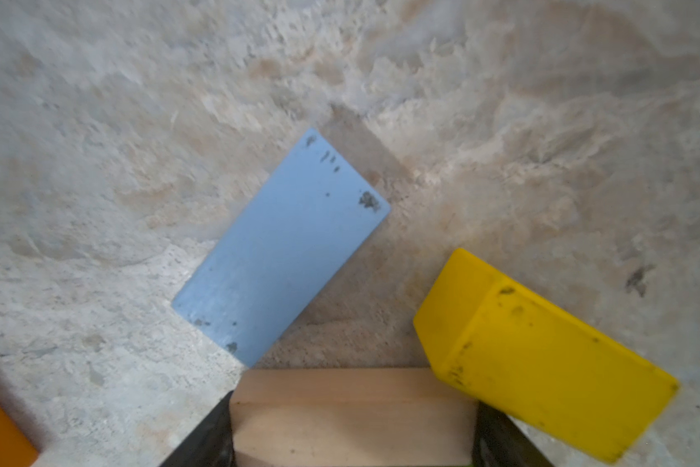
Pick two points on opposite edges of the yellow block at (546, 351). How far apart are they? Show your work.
Actual span ≈ 2.8 cm
Edges: (509, 414), (569, 314)
Span in pixels = √((569 - 509)² + (414 - 314)²) = 117 px
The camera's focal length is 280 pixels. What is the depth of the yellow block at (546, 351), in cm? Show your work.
Distance from the camera = focal length · actual span / span in pixels = 280 · 2.8 / 117 = 6.7 cm
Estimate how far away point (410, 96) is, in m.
0.08
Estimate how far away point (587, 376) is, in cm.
6.9
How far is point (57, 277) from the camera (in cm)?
9.0
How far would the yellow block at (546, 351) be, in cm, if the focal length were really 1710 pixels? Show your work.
Distance from the camera = focal length · actual span / span in pixels = 1710 · 2.8 / 117 = 40.9 cm
